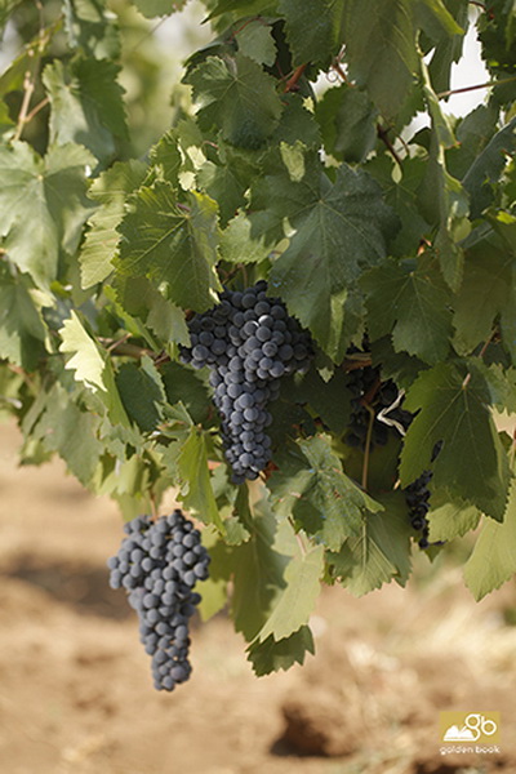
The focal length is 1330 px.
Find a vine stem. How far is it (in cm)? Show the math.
Location: (368, 448)
Edges: (364, 490), (370, 406)
Apparent size = √((370 − 364)² + (490 − 406)²) = 84 px
Real size ≈ 7.9 cm
Depth = focal length × real size / apparent size = 1330 × 7.9 / 84 = 125.1 cm
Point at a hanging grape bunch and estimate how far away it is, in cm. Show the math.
Location: (247, 368)
Edges: (241, 481), (249, 288)
Apparent size = √((249 − 241)² + (481 − 288)²) = 193 px
Real size ≈ 16.6 cm
Depth = focal length × real size / apparent size = 1330 × 16.6 / 193 = 114.4 cm
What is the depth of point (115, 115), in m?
1.53
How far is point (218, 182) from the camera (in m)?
1.15
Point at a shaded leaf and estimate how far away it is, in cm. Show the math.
Location: (459, 436)
Edges: (432, 368), (498, 520)
Apparent size = √((498 − 432)² + (520 − 368)²) = 166 px
Real size ≈ 13.6 cm
Depth = focal length × real size / apparent size = 1330 × 13.6 / 166 = 109.0 cm
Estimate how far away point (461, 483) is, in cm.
109.2
